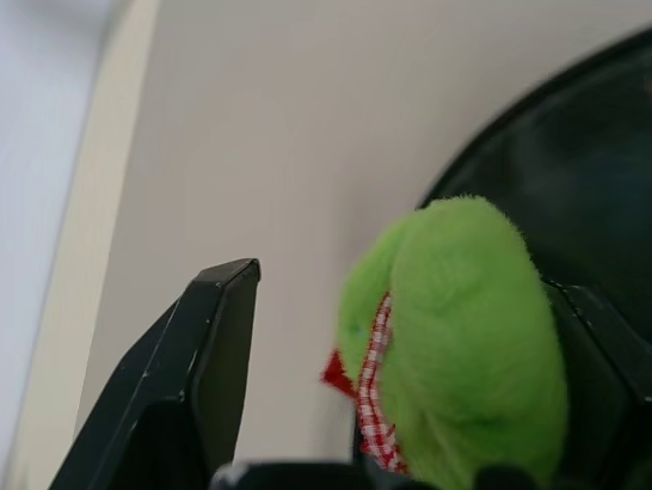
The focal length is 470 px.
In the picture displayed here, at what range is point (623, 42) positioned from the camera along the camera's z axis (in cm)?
11.1

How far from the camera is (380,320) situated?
0.325 ft

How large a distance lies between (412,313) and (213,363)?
0.105 feet

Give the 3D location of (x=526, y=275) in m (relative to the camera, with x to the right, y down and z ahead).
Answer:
(0.034, 0.005, 0.078)

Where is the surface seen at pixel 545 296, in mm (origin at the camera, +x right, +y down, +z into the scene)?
(37, 9, 78)

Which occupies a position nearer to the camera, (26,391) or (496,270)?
(496,270)

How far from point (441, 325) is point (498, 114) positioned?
0.087 m

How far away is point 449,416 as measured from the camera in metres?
0.073

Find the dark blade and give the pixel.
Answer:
(623, 149)

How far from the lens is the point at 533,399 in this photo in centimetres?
7.0

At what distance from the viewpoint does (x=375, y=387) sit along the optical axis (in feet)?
0.318

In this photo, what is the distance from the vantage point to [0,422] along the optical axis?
520 mm

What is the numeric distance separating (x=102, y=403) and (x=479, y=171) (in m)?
0.113

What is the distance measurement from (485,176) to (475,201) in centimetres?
4.8

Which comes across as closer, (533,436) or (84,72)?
(533,436)

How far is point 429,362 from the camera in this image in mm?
73

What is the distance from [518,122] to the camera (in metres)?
0.129

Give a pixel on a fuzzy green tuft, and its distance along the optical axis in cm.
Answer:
(469, 328), 7.1 cm

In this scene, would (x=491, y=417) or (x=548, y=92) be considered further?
(x=548, y=92)
